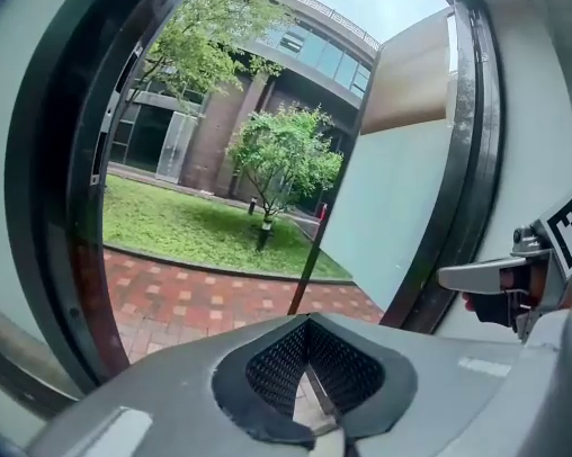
How far does the spot at pixel x=412, y=268 lie from the point of view of this shot? 0.50 metres
I wonder if the spot at pixel x=205, y=126 is further away from the camera than the spot at pixel x=359, y=153. Reply YES or NO. YES
Can you tell how far the spot at pixel x=228, y=166 is from the camera? 5.83 metres
What depth would a depth sensor at the camera report for the spot at pixel x=301, y=171? 3.10 metres
how far away is the spot at pixel x=223, y=204 from the camera in this shot 5.05 metres
